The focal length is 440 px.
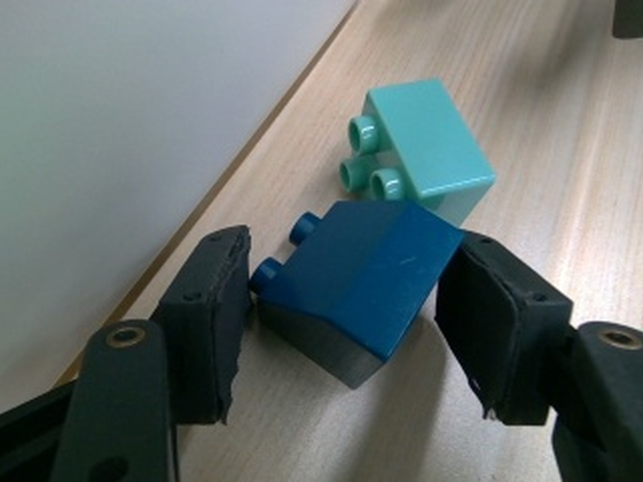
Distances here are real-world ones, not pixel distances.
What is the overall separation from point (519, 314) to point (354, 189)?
6.1cm

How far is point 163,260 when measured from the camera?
11.3cm

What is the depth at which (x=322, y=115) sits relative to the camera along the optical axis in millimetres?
140

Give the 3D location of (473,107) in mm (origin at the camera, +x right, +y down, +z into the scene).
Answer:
(51, -45, 149)

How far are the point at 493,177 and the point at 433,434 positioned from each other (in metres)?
0.059

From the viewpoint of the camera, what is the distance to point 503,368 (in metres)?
0.068

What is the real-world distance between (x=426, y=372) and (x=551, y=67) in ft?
0.416

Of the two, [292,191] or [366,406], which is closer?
[366,406]

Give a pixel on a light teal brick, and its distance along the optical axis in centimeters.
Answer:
[422,145], 9.7 centimeters

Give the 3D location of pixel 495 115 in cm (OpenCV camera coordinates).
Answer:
(5.8, -4.2, 14.8)

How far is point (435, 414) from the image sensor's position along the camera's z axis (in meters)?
0.101

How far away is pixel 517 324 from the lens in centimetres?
6.4

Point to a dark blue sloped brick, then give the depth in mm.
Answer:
(356, 288), 78 mm

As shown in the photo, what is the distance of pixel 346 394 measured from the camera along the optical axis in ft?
0.332

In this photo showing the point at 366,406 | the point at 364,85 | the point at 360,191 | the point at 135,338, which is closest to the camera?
the point at 135,338

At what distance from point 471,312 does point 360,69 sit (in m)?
0.103

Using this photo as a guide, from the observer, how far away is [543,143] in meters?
0.144

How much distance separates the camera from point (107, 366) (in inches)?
2.20

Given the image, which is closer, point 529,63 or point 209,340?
point 209,340
